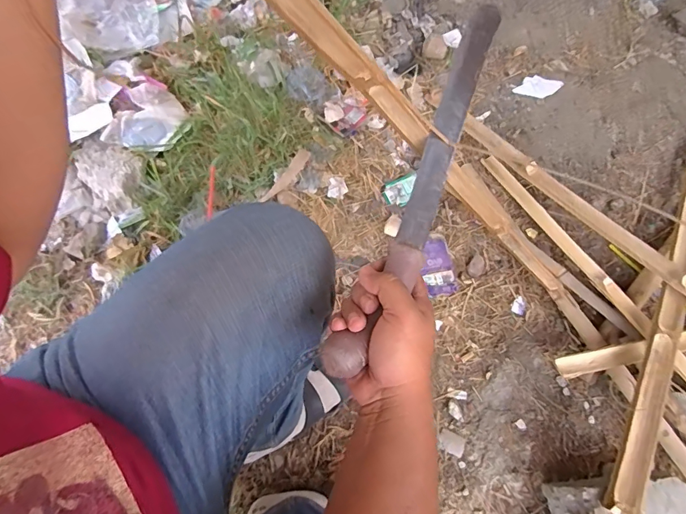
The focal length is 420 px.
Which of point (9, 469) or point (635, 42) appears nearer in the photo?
point (9, 469)

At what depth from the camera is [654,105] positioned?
909mm

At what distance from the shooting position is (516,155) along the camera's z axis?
2.779 ft

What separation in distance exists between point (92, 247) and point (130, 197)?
122mm

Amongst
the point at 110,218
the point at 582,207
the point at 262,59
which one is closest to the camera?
the point at 582,207

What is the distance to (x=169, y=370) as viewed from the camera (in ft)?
1.253

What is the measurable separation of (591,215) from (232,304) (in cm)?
69.1

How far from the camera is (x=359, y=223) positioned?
34.70 inches

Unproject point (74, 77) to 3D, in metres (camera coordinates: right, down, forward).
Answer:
(-0.633, -0.425, 0.979)

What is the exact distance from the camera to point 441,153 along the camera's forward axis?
0.399 meters

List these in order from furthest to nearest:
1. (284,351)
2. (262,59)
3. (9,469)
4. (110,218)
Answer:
(262,59) > (110,218) > (284,351) > (9,469)

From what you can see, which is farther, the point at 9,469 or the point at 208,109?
the point at 208,109

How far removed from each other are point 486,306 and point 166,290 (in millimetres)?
609

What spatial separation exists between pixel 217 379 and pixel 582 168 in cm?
84.5

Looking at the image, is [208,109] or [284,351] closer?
[284,351]

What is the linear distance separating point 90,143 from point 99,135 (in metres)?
0.028

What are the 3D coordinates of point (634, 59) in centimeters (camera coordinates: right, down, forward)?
(68.0, -46.1, 95.5)

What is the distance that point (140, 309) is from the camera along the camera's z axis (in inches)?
15.60

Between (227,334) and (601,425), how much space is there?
2.166 ft

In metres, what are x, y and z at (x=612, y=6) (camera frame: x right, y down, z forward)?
(0.675, -0.628, 1.018)

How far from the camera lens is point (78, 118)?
37.30 inches

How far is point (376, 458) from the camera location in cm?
31.5

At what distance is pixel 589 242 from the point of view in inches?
32.59
